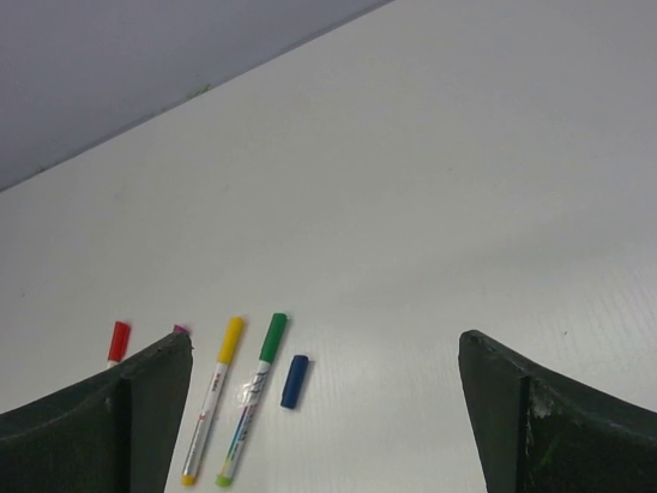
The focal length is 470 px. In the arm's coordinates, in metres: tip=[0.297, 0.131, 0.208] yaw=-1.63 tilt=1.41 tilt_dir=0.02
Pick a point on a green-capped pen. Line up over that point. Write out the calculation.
Green-capped pen: pixel (278, 322)
Spot straight below the gripper: (459, 445)
Offset right in the image ≈ -0.131 m
Offset up in the image ≈ 0.107 m
Image right, in the arm's axes = (cos(yaw), sin(yaw)) = (cos(-1.63), sin(-1.63)) = (-0.059, -0.998)
Image up, in the arm's axes = (-sin(yaw), cos(yaw)) = (0.998, -0.059)
Move = offset right * image right + offset up * image up = -0.131 * (-0.059, -0.998) + 0.107 * (0.998, -0.059) = (0.115, 0.124) m
Target = tip + move = (0.297, 0.131) + (0.115, 0.124) = (0.412, 0.255) m
Length of the move = sqrt(0.115^2 + 0.124^2) = 0.169 m
Lined up to begin with (within 0.02 m)? 0.169 >= 0.02, so no
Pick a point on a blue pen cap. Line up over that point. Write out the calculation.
Blue pen cap: pixel (294, 380)
Spot straight below the gripper: (459, 445)
Offset right in the image ≈ -0.116 m
Offset up in the image ≈ 0.056 m
Image right, in the arm's axes = (cos(yaw), sin(yaw)) = (cos(-1.63), sin(-1.63)) = (-0.059, -0.998)
Image up, in the arm's axes = (-sin(yaw), cos(yaw)) = (0.998, -0.059)
Move = offset right * image right + offset up * image up = -0.116 * (-0.059, -0.998) + 0.056 * (0.998, -0.059) = (0.063, 0.112) m
Target = tip + move = (0.297, 0.131) + (0.063, 0.112) = (0.360, 0.243) m
Length of the move = sqrt(0.063^2 + 0.112^2) = 0.129 m
Lined up to begin with (within 0.02 m)? 0.129 >= 0.02, so no
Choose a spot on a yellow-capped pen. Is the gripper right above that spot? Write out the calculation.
Yellow-capped pen: pixel (196, 452)
Spot straight below the gripper: (459, 445)
Offset right in the image ≈ -0.206 m
Offset up in the image ≈ 0.009 m
Image right, in the arm's axes = (cos(yaw), sin(yaw)) = (cos(-1.63), sin(-1.63)) = (-0.059, -0.998)
Image up, in the arm's axes = (-sin(yaw), cos(yaw)) = (0.998, -0.059)
Move = offset right * image right + offset up * image up = -0.206 * (-0.059, -0.998) + 0.009 * (0.998, -0.059) = (0.021, 0.205) m
Target = tip + move = (0.297, 0.131) + (0.021, 0.205) = (0.318, 0.336) m
Length of the move = sqrt(0.021^2 + 0.205^2) = 0.206 m
Lined up (within 0.02 m)? 0.206 >= 0.02, so no
